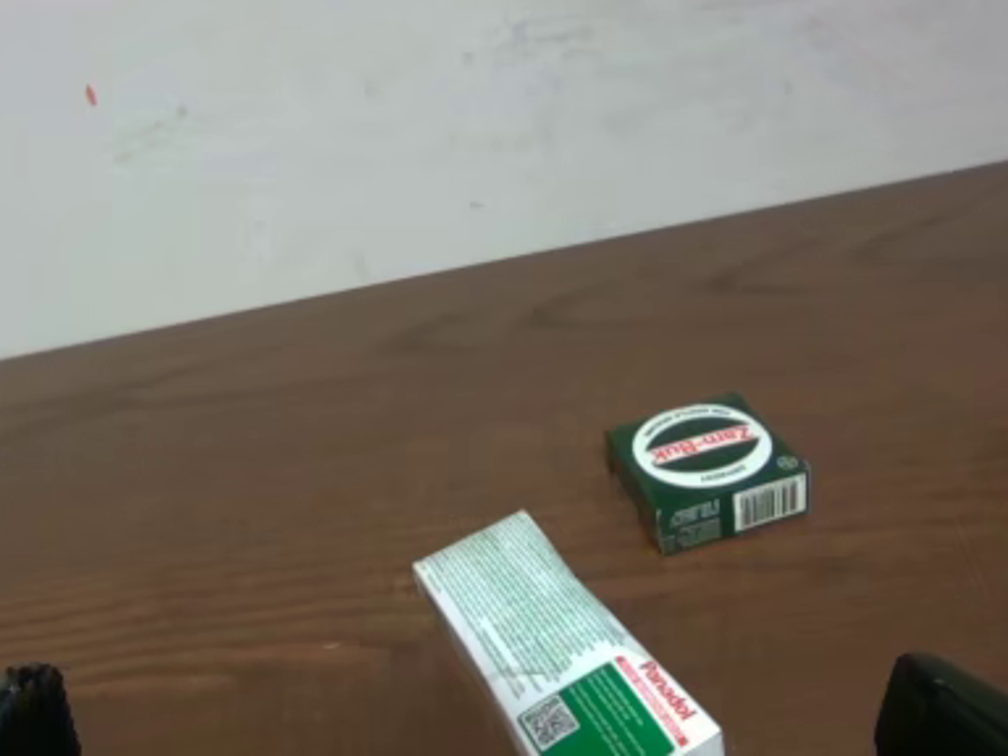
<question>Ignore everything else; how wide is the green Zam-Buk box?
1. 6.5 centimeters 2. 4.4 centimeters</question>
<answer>1</answer>
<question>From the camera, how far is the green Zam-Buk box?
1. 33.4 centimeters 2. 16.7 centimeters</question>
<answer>1</answer>
